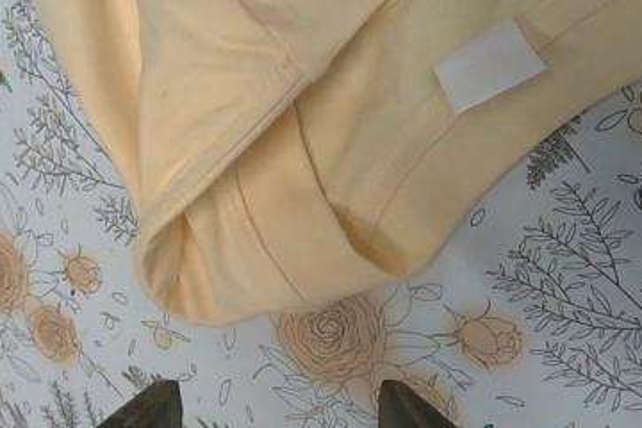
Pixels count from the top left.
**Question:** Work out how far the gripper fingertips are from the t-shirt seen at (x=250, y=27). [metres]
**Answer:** The t-shirt seen at (x=250, y=27) is located 0.111 m from the end effector's fingertips.

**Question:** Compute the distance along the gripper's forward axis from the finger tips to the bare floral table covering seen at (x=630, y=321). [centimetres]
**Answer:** Along the tool axis, the bare floral table covering seen at (x=630, y=321) sits beyond the tool tip by 4.7 cm.

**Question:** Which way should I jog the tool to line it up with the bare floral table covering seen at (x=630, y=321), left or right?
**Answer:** In the photo, the bare floral table covering seen at (x=630, y=321) is found to the right of the gripper.

